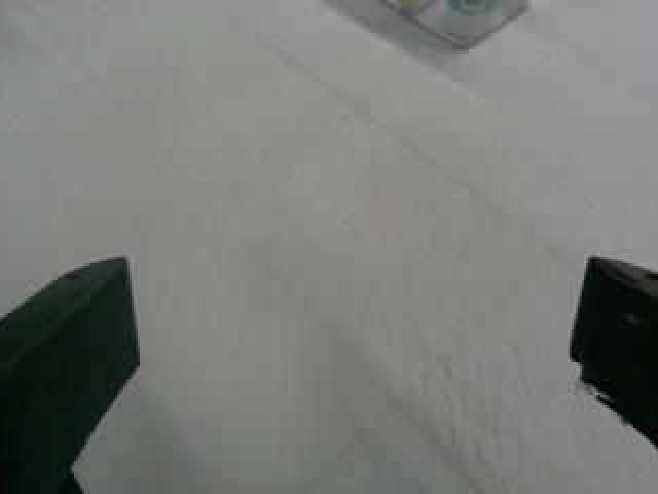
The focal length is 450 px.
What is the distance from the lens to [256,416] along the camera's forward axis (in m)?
0.170

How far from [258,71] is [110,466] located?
0.691 feet

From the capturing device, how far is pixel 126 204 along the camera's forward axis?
22.0 centimetres

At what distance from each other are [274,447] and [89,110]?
0.214m

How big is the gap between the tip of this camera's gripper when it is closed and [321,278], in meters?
0.083

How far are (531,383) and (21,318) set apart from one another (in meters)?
0.165

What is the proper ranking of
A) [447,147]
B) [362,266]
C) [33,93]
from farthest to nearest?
[33,93], [447,147], [362,266]

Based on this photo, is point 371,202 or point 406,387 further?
point 371,202

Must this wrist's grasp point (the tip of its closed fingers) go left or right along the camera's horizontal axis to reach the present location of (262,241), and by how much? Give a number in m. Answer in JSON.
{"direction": "left", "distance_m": 0.035}

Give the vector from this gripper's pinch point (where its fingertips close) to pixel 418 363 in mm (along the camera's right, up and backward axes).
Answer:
(30, -39, -63)

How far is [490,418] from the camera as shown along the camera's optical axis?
0.540ft

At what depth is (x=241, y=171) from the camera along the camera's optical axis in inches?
8.83

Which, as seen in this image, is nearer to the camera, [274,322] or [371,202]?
[274,322]

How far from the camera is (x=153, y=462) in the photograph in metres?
0.166

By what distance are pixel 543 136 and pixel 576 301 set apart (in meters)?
0.085

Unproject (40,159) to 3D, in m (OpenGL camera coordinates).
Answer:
(-0.159, 0.048, -0.239)

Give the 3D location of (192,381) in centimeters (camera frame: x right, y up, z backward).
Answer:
(-5.5, -5.4, -17.8)

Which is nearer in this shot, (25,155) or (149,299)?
(149,299)

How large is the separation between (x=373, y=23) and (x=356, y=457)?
23.6 centimetres

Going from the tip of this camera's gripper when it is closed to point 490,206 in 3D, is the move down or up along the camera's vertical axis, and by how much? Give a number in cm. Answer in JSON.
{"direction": "up", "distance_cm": 2.5}

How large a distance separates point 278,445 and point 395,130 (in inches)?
6.16

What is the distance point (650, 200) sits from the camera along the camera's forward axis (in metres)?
0.201

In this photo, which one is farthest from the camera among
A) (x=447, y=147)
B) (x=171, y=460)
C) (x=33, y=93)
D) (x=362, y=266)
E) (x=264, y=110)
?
(x=33, y=93)

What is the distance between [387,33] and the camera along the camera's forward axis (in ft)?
0.863

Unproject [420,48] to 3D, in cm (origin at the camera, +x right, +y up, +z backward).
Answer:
(5.2, 11.3, -25.5)

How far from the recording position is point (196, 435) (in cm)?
16.9

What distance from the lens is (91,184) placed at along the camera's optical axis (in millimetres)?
228
